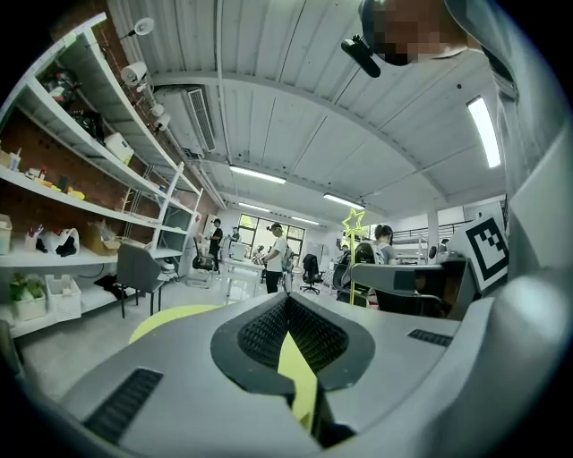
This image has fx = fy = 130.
closer to camera (the point at column 260, row 199 vs the point at column 188, row 311): point at column 188, row 311
farther item, the point at column 264, row 114 vs the point at column 347, row 209: point at column 347, row 209
lens-to-point at column 286, row 212 distance (metres): 5.51
distance from camera to the point at column 189, row 287 (metres): 2.34
